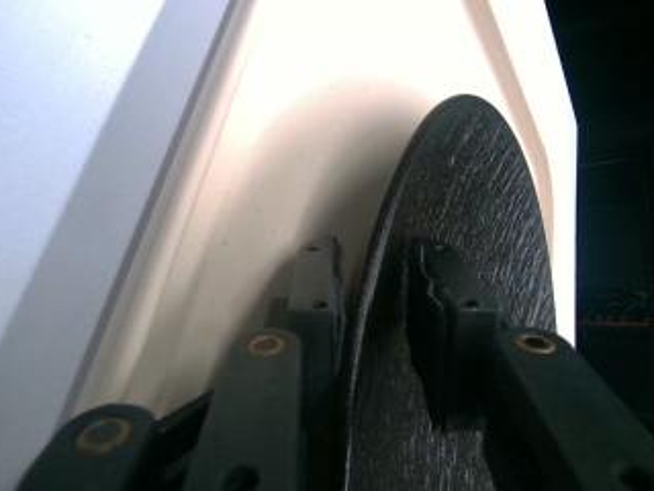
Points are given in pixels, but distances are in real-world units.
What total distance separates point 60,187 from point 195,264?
0.081 feet

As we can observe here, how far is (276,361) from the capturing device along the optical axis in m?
0.07

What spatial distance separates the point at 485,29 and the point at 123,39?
195mm

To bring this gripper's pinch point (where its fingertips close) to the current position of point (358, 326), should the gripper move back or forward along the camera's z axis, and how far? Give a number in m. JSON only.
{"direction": "back", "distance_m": 0.030}

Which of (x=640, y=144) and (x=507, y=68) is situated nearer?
(x=507, y=68)

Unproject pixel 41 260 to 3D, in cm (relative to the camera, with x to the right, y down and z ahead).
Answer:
(-4.0, 0.2, 6.3)

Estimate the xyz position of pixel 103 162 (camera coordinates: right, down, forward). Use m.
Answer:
(-0.035, -0.013, 0.069)

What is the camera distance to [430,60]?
174 millimetres

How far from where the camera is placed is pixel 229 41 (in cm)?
8.8

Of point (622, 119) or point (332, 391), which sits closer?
point (332, 391)

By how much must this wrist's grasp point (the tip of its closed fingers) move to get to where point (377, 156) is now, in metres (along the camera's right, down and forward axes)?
(0.004, -0.036, 0.025)

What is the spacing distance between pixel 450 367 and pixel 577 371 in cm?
2.0

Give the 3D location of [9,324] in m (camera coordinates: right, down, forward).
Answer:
(-0.043, 0.011, 0.061)

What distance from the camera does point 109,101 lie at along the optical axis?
0.230 ft

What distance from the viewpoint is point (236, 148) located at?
8.9cm

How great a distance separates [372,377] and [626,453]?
46mm

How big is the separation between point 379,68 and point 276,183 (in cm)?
6.5

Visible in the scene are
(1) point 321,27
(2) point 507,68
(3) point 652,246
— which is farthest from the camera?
(3) point 652,246

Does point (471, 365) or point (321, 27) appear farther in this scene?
point (321, 27)

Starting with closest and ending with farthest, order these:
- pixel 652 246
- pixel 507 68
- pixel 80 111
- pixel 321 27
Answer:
pixel 80 111
pixel 321 27
pixel 507 68
pixel 652 246

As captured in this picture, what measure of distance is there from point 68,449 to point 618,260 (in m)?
1.46

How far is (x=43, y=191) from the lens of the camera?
0.06 m

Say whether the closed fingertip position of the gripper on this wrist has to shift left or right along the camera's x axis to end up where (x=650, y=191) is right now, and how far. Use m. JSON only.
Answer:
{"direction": "right", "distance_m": 0.850}

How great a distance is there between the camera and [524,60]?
311mm

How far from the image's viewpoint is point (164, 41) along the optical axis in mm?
78

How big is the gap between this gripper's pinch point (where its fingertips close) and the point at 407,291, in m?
0.02

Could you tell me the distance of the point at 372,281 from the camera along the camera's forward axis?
3.36 inches
